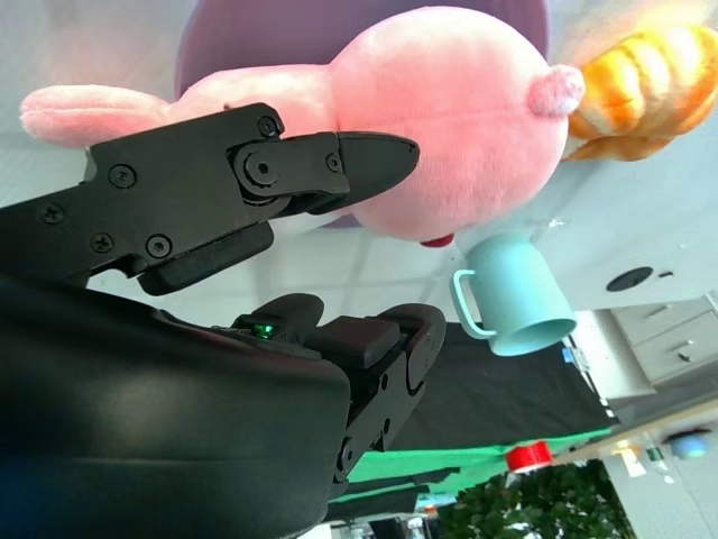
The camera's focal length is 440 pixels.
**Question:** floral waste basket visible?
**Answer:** No.

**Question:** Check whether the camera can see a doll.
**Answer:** Yes.

